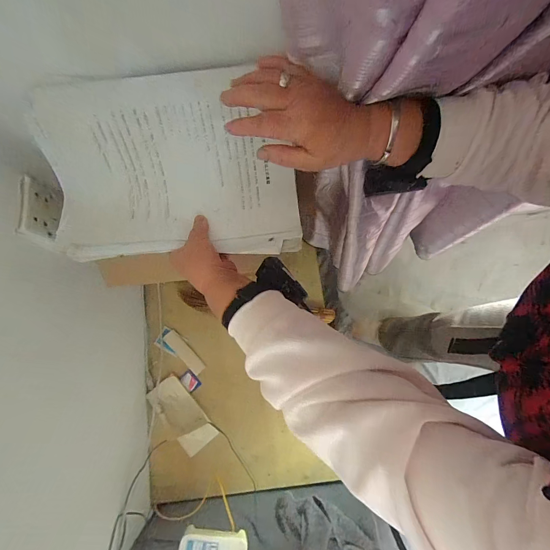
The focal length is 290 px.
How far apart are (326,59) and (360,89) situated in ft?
0.168

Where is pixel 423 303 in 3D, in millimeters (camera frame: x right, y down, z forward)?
(452, 87, 893)

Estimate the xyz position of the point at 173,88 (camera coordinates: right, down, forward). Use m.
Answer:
(-0.113, -0.207, 0.327)

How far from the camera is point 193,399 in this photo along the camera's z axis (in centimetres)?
62.8

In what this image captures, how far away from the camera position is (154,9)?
271 mm

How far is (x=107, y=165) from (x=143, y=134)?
6.2 centimetres

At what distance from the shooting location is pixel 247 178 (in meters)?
0.383

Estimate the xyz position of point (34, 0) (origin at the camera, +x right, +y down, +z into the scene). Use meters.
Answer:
(-0.213, -0.244, 0.261)

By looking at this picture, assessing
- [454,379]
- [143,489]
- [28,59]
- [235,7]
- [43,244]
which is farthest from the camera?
[454,379]

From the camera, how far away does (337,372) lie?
0.235m

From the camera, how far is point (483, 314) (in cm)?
54.6

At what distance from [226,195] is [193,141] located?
0.075 metres

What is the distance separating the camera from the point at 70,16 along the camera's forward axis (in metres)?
0.273

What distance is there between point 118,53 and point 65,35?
1.84 inches

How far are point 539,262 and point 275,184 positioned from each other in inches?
35.71

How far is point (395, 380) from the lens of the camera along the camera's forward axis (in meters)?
0.238

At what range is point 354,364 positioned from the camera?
0.241m

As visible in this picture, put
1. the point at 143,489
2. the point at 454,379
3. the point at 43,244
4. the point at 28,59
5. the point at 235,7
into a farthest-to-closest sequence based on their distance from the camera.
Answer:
the point at 454,379 → the point at 143,489 → the point at 43,244 → the point at 28,59 → the point at 235,7

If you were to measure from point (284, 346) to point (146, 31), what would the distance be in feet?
1.078

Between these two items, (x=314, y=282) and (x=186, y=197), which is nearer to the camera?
(x=186, y=197)

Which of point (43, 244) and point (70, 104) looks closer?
point (70, 104)

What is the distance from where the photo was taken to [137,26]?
0.282 meters

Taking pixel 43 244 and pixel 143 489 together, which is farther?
pixel 143 489
